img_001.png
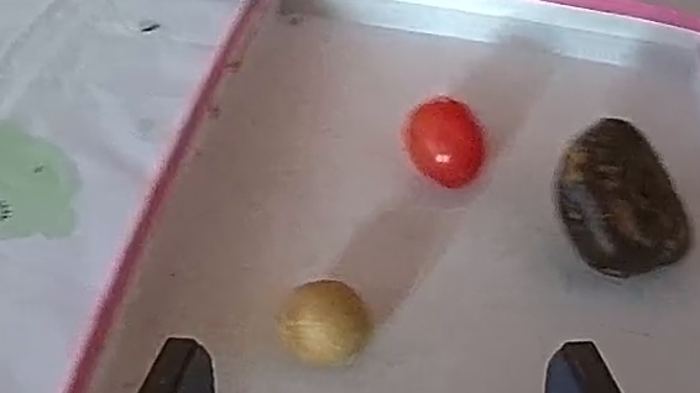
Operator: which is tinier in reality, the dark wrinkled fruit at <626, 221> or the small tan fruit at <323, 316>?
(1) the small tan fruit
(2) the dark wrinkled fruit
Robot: (1) the small tan fruit
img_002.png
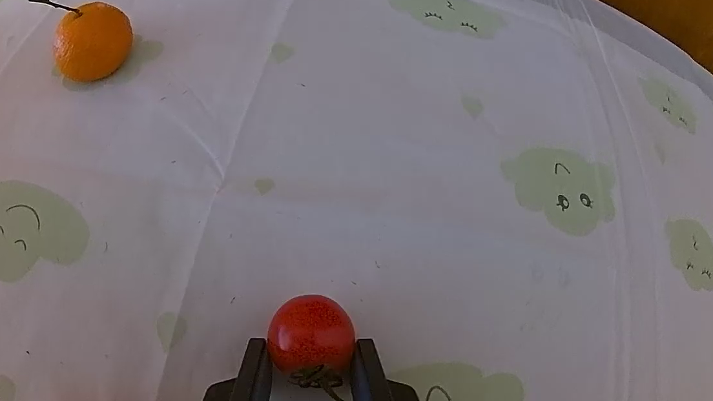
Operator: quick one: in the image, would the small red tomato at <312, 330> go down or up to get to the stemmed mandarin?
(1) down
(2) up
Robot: (2) up
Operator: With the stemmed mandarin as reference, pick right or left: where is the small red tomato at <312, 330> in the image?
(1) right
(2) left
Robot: (1) right
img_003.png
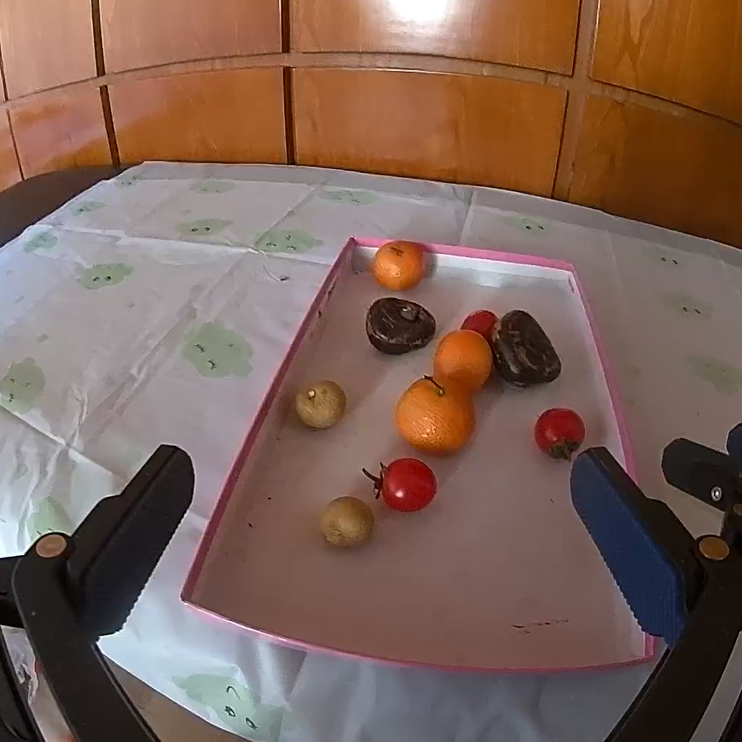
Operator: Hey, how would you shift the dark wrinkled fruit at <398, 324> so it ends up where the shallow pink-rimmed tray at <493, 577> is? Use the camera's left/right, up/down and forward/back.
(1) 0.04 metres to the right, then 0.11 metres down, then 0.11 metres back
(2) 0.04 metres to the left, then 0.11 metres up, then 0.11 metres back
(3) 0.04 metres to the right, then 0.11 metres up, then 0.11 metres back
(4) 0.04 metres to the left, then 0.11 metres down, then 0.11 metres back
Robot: (1) 0.04 metres to the right, then 0.11 metres down, then 0.11 metres back
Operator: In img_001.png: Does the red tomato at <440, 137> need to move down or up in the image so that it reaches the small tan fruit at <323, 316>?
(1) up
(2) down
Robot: (2) down
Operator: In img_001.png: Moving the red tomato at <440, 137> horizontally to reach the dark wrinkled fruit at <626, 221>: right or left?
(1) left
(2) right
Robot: (2) right
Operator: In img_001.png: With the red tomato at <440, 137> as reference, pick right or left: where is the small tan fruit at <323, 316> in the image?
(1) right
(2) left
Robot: (2) left
